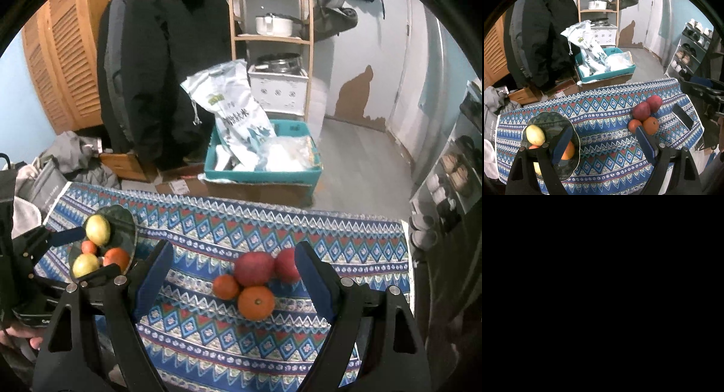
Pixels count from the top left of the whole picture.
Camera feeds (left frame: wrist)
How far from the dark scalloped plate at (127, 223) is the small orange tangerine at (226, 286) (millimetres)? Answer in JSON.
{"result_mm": 279}
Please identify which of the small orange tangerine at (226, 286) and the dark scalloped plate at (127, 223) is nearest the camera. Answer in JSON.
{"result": "small orange tangerine"}
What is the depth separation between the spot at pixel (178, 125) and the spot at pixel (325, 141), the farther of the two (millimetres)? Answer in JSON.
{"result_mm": 522}
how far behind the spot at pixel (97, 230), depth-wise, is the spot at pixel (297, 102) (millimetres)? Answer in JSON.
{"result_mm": 257}
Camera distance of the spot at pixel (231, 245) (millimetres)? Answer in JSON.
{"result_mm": 373}
